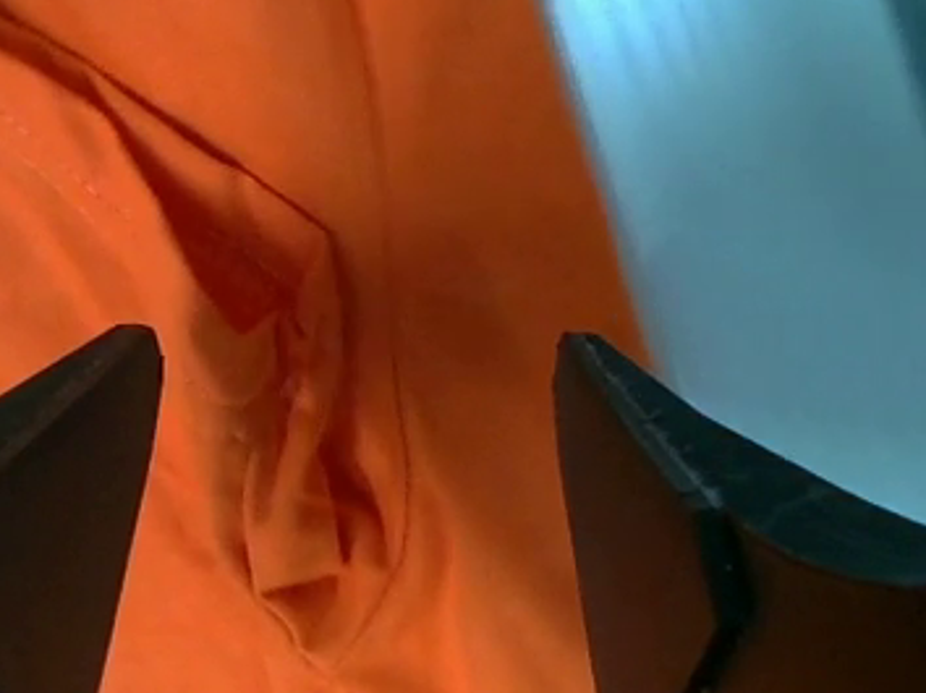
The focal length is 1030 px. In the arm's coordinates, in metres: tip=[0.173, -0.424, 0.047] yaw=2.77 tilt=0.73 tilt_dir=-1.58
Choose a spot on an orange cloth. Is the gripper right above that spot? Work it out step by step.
Orange cloth: at (113, 6)
Spot straight below the gripper: (407, 305)
Gap right in the picture ~ -0.052 m
Gap up in the picture ~ 0.050 m
Picture right, in the arm's axes = (cos(yaw), sin(yaw)) = (cos(2.77), sin(2.77)) = (-0.932, 0.363)
Picture up, in the arm's axes = (-sin(yaw), cos(yaw)) = (-0.363, -0.932)
Move = gap right * picture right + gap up * picture up = -0.052 * (-0.932, 0.363) + 0.050 * (-0.363, -0.932) = (0.030, -0.065) m
Target = tip + move = (0.173, -0.424) + (0.030, -0.065) = (0.203, -0.489) m
Distance to move = sqrt(0.030**2 + (-0.065)**2) = 0.072 m
Lined up (within 0.02 m)? 0.072 >= 0.02, so no
